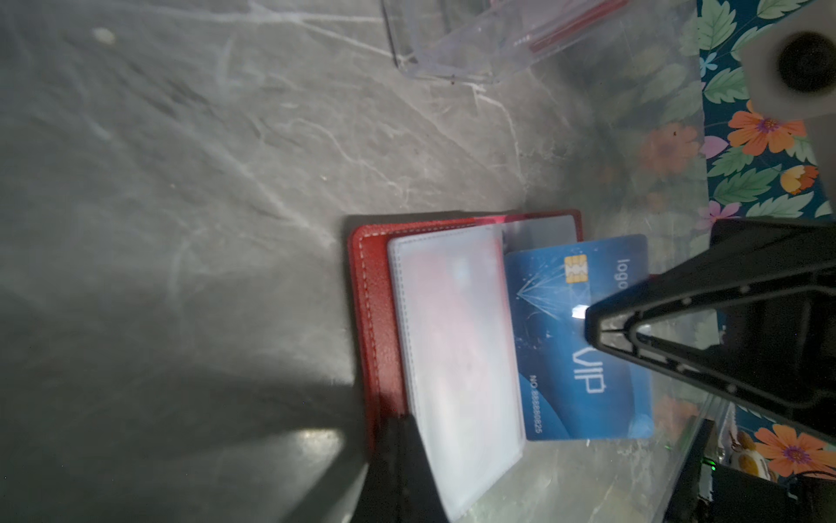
- Gripper-frame vertical error to the sleeve? (Unit: cm)
- Nudge it 1 cm up.
- Under 5 cm from my fingertips to the blue credit card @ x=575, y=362?
- no
- does the gripper need to shift right to line up with the sleeve
- yes
